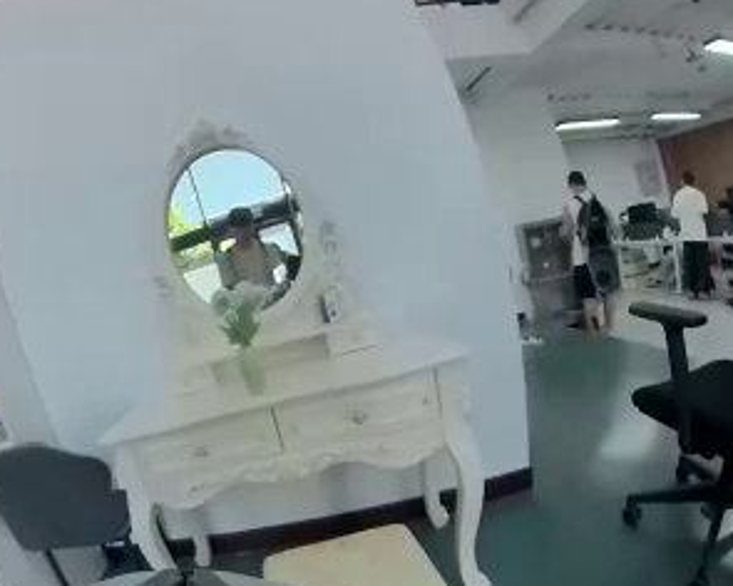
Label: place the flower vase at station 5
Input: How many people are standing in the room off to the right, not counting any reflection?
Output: Two people
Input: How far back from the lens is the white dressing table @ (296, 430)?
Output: 35.1 inches
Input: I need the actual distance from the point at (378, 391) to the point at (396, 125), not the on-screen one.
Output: 36.8 inches
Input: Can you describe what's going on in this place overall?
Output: A white, ornate dressing table with an oval mirror and a vase of pale flowers stands against a plain wall. To the right, the space opens into a bright office-like room with a green floor, desks, and two people standing with their backs to the camera. Dark chairs sit on either side of the view.
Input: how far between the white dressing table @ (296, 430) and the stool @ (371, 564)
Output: 14.3 inches
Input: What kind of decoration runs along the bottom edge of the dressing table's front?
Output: It has a wavy, scalloped edge with raised carved ornament.
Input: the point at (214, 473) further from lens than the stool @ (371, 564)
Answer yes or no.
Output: yes
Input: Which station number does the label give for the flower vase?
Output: Station 5
